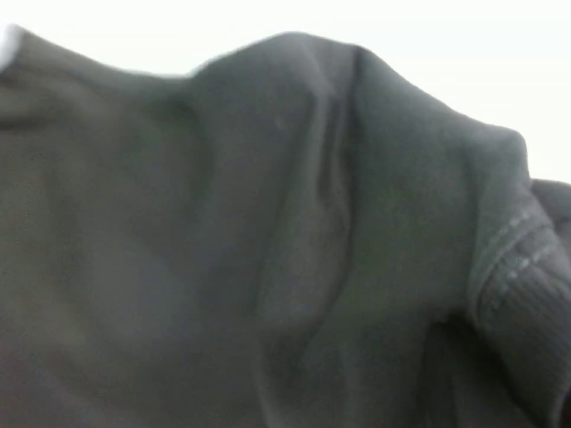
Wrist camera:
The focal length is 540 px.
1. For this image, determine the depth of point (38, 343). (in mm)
236
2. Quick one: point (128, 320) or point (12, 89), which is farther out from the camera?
point (12, 89)
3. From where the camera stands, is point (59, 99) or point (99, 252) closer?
point (99, 252)
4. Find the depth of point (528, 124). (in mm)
278
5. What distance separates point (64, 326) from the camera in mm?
237
